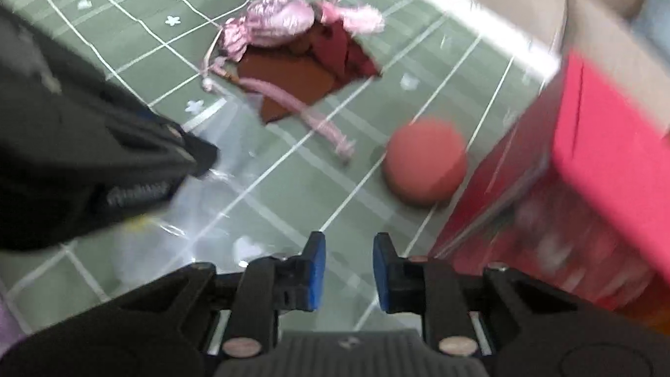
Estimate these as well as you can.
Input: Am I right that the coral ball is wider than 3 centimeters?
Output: Yes.
